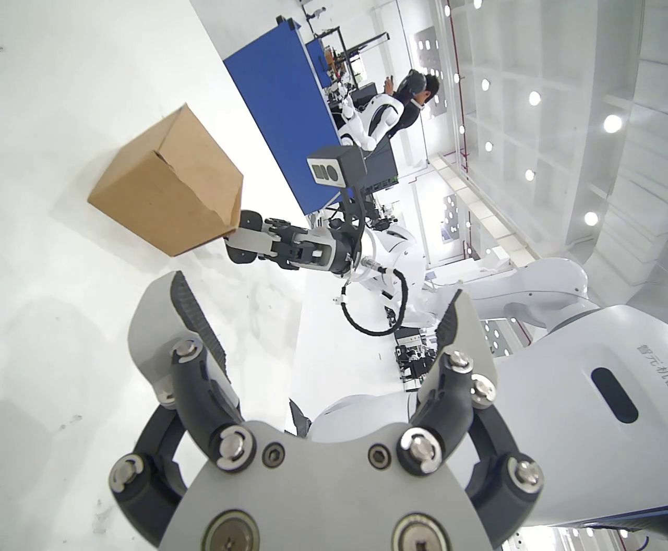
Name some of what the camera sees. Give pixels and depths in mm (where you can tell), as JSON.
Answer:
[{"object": "carton", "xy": [162, 207], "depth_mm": 194}, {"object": "white table", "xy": [52, 79]}]

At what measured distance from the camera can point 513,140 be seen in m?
5.092

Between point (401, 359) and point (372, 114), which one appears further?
point (401, 359)

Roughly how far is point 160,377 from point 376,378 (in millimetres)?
4480

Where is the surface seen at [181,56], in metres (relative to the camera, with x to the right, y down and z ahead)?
(-0.214, -0.336, 0.345)

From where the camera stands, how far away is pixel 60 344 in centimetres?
14.6

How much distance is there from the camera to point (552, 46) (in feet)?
10.904

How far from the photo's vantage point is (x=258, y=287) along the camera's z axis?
0.378 metres

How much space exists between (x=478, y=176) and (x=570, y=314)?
7.390 m

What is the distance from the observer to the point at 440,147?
6606 mm

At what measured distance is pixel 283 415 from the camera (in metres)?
0.345

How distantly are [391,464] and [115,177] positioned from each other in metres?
0.236

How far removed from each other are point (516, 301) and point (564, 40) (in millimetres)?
5381

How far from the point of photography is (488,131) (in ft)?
18.555

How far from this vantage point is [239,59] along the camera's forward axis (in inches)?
30.54

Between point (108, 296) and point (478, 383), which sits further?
point (108, 296)

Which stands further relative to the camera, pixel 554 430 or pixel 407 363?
pixel 407 363

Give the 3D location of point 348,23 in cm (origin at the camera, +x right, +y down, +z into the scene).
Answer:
(45.7, -505.1, 455.4)
